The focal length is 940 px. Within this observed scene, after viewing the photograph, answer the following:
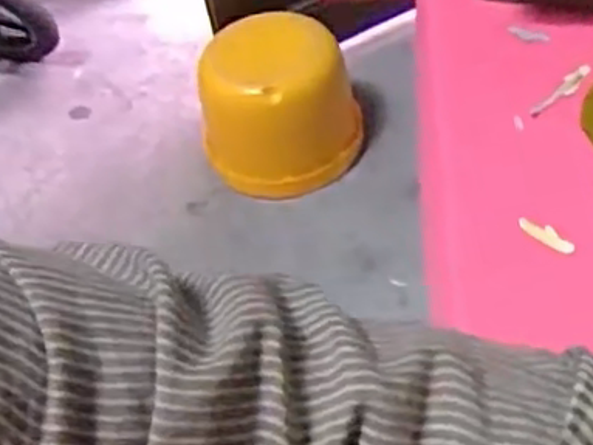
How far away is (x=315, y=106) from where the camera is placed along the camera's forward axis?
141.0 centimetres

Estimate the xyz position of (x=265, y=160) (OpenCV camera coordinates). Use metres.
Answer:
(-0.049, -0.098, 1.498)

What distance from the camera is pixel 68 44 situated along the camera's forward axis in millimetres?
2010

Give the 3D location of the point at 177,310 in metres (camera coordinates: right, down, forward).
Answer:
(-0.034, 0.025, 0.270)

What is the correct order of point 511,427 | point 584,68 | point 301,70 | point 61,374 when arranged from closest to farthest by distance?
point 61,374 → point 511,427 → point 584,68 → point 301,70

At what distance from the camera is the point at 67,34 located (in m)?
2.02

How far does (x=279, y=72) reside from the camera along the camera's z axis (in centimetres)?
143.5

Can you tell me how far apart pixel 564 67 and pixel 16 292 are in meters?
0.35

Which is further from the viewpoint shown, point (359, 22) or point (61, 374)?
point (359, 22)

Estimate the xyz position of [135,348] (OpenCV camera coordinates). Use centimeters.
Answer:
(-4.3, 3.3, 25.3)

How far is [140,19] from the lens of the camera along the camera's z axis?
2065 millimetres

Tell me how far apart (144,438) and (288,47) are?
49.19 inches

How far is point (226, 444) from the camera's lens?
25.2 cm

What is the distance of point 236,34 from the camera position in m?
1.46

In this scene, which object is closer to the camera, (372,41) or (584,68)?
(584,68)

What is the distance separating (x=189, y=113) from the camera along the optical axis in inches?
66.68

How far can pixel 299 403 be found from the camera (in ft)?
0.87

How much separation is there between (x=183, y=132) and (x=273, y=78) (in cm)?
31.8

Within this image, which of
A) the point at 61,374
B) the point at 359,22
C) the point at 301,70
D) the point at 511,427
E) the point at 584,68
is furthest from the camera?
the point at 359,22

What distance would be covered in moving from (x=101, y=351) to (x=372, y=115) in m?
1.54

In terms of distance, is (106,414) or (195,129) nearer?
(106,414)

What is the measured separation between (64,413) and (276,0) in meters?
1.42

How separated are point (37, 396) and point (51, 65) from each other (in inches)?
65.71
